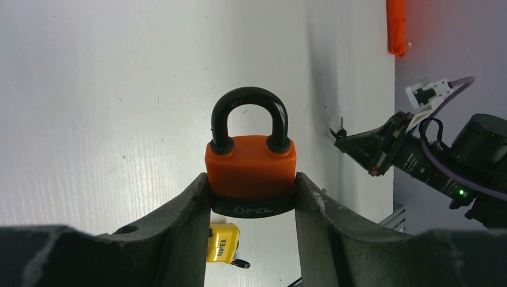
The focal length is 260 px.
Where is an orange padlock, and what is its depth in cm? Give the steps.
Position in the image: (250, 161)
Edges: (205, 152), (295, 152)
Span in pixels = 295 - 205 = 90 px
True span ≈ 4.2 cm
Distance from the camera = focal length · true span / span in pixels = 260 · 4.2 / 90 = 12.1 cm
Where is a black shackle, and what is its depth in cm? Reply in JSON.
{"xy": [247, 95], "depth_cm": 10.4}
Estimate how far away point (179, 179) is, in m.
0.31
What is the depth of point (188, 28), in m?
0.30
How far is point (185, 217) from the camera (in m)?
0.09
